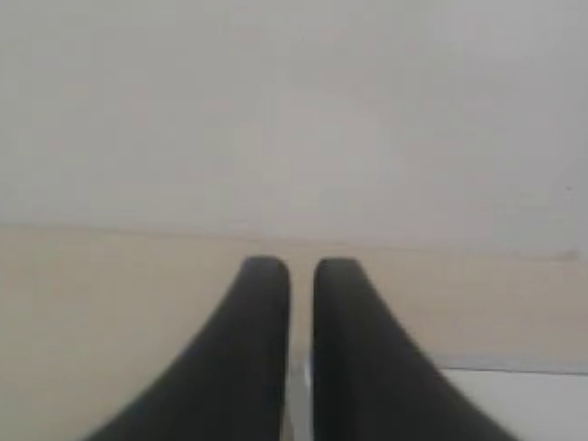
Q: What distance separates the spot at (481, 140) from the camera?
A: Around 70.8 cm
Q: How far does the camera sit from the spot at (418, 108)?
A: Around 68.9 cm
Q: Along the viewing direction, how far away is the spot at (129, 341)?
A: Around 58.4 cm
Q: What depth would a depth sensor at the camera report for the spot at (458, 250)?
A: Around 75.5 cm
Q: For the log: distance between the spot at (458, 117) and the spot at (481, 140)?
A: Around 3.0 cm
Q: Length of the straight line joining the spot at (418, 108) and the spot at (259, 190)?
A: Around 14.3 cm
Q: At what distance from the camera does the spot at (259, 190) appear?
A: Around 70.8 cm
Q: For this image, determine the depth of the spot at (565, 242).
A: Around 76.3 cm
